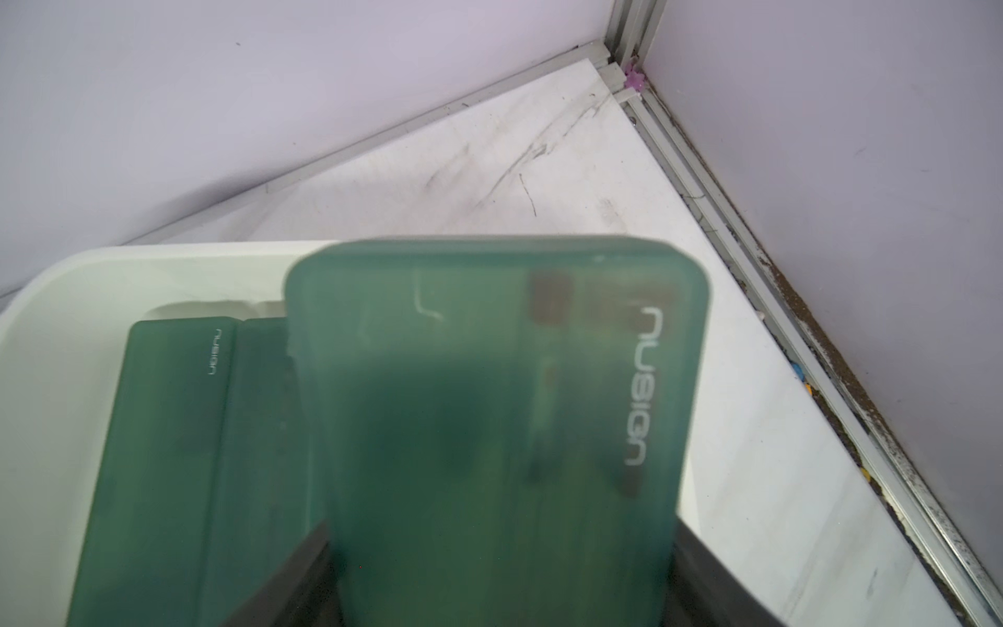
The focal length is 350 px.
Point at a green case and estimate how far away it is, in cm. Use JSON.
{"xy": [137, 584], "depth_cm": 19.0}
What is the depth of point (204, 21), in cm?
20.3
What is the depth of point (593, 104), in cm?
29.7
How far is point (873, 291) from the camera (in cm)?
23.9
